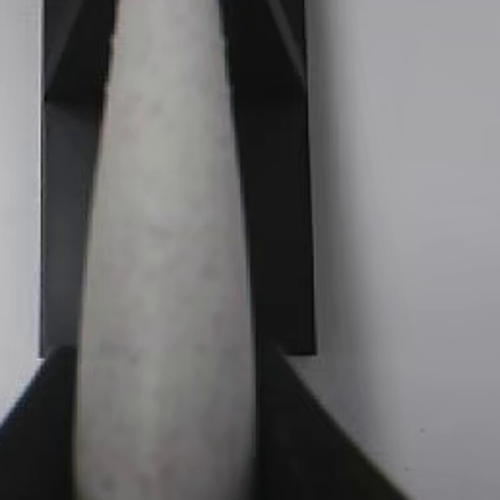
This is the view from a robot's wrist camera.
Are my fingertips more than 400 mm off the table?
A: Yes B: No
B

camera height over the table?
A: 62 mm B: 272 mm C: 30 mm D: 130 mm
B

